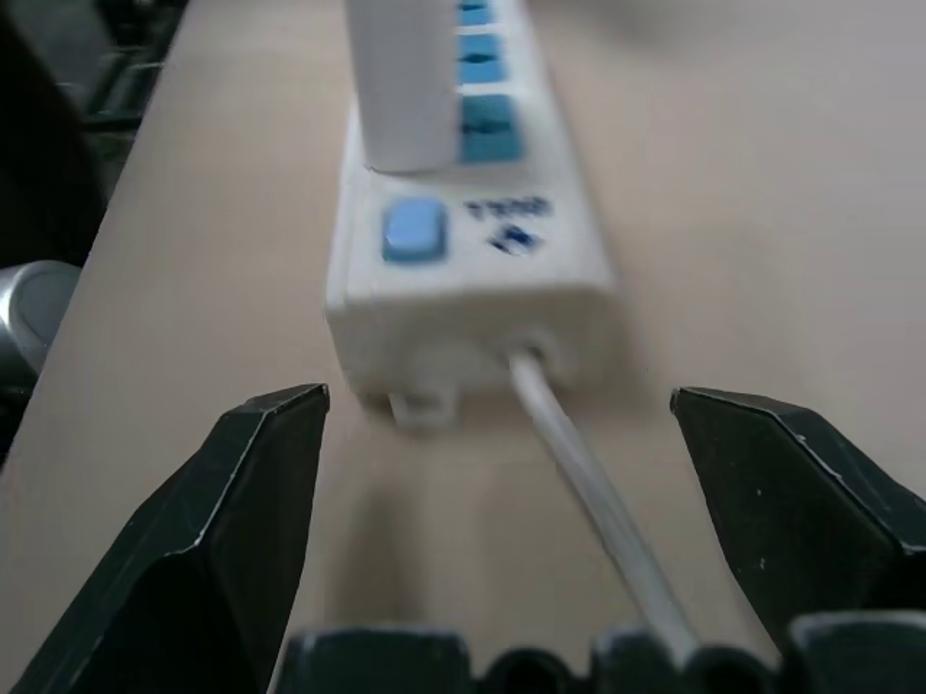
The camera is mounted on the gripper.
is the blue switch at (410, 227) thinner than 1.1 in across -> Yes
